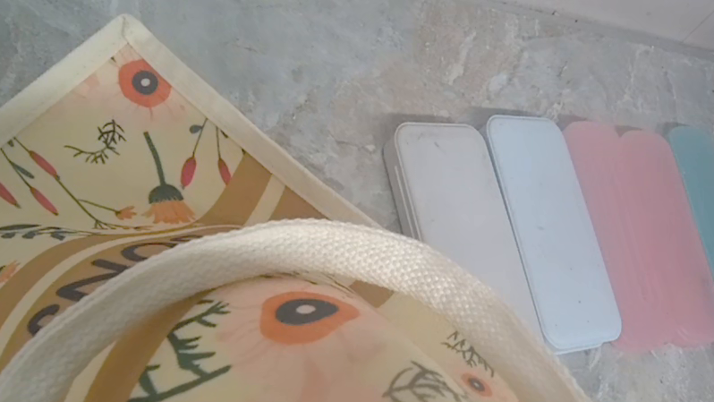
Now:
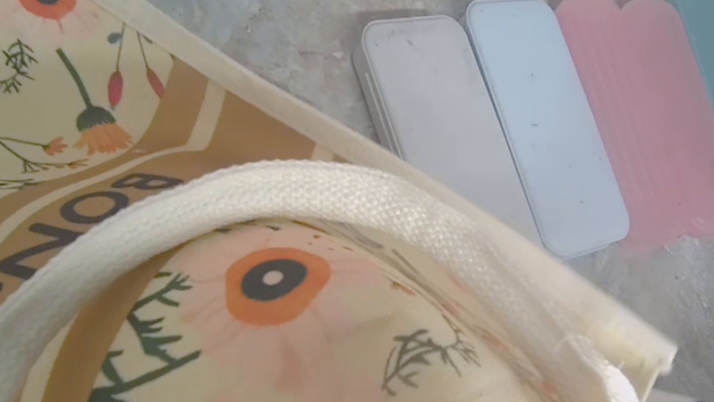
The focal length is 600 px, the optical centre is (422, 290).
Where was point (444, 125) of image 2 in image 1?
[460, 220]
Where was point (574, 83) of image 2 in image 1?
[578, 196]
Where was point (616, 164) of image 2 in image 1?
[610, 272]
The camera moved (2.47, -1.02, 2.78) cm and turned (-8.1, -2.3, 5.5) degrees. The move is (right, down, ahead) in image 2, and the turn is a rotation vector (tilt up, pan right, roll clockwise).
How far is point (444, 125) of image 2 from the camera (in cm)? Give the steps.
Same point in image 1: (460, 220)
Lens distortion: small, but non-square pixels can throw off triangulation
Depth by eye ≈ 43.6 cm
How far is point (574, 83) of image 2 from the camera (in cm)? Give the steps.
Same point in image 1: (578, 196)
Lens distortion: small, but non-square pixels can throw off triangulation
Depth by eye ≈ 49.0 cm
